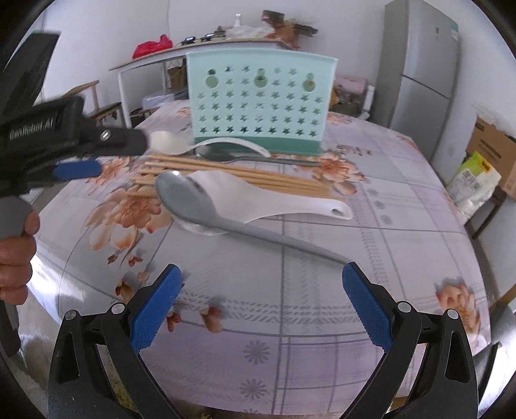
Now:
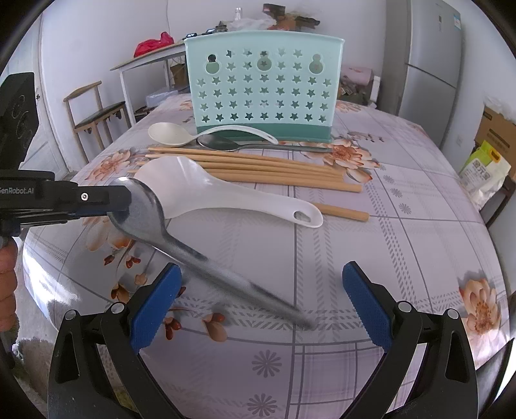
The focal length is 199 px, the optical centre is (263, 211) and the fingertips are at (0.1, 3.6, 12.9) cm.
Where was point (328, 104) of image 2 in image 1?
[319, 120]
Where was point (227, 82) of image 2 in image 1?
[225, 97]
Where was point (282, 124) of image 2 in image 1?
[275, 138]
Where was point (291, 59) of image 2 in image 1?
[286, 77]
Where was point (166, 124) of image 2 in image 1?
[164, 133]
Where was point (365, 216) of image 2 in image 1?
[347, 227]
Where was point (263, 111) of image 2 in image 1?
[257, 125]
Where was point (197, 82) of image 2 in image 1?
[197, 95]
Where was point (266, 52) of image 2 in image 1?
[263, 69]
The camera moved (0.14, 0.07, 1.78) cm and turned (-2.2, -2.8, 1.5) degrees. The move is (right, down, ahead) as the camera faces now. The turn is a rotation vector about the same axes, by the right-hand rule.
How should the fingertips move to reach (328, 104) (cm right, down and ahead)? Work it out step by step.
Match in image 1: (319, 120)
Lens distortion: too large to triangulate
Depth by eye ≈ 21.1 cm
Right of the camera ≈ 8.0 cm
Down from the camera ≈ -13.4 cm
Offset = (right, down, depth) - fingertips = (8.0, -13.4, 21.1) - (0.1, 3.6, 12.9) = (7.9, -17.0, 8.2) cm
Between the fingers? no
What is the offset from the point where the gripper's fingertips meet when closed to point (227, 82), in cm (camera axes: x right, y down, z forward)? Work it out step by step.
Match in image 1: (225, 97)
Lens distortion: too large to triangulate
Depth by eye ≈ 19.3 cm
Right of the camera ≈ -4.3 cm
Down from the camera ≈ -15.1 cm
Offset = (right, down, depth) - fingertips = (-4.3, -15.1, 19.3) - (0.1, 3.6, 12.9) = (-4.4, -18.7, 6.4) cm
Between the fingers? no
